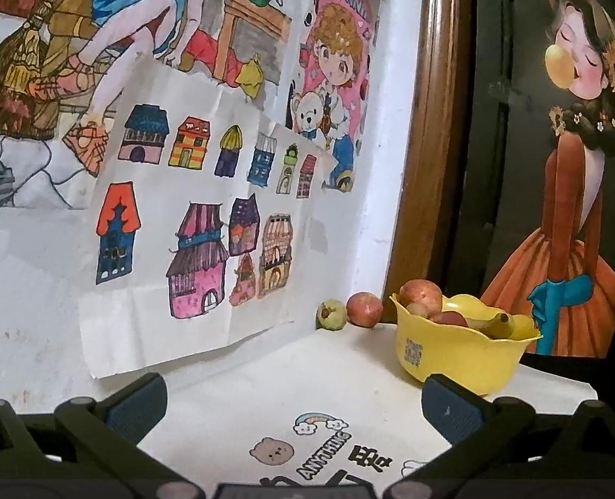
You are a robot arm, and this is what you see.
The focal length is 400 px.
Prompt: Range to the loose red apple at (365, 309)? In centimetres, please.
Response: 70 centimetres

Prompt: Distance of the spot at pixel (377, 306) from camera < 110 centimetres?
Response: Yes

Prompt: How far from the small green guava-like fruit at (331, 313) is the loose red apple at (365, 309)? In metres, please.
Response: 0.08 metres

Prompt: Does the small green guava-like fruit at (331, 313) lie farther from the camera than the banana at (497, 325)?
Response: Yes

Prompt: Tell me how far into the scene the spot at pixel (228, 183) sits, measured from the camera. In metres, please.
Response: 0.39 metres

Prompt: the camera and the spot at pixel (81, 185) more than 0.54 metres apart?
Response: No

